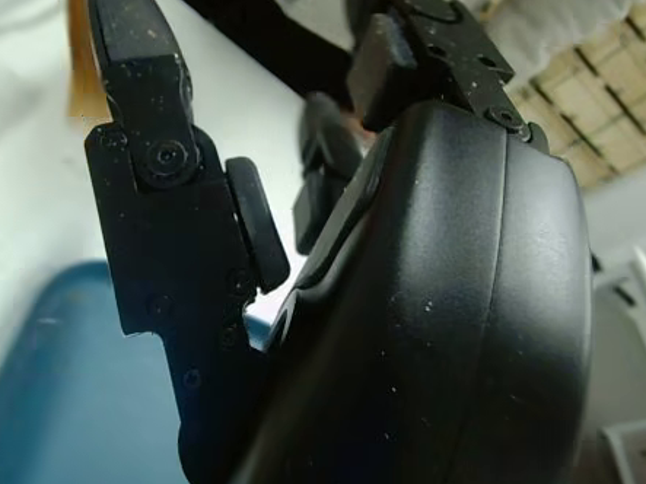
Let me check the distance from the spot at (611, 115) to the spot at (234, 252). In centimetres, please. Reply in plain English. Straight line: 317.5 centimetres.
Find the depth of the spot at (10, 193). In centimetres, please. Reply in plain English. Its depth is about 21.7 centimetres.
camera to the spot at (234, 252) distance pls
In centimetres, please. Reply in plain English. About 7.3 centimetres from the camera.
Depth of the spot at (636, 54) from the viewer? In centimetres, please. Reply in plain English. The depth is 244.2 centimetres.
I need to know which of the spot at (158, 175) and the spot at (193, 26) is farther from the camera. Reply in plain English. Looks like the spot at (193, 26).
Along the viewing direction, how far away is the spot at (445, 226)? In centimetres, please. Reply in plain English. 6.6 centimetres.
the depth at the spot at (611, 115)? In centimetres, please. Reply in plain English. It's about 265.9 centimetres away.
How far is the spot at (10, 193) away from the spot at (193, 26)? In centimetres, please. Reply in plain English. Best guess: 28.5 centimetres.
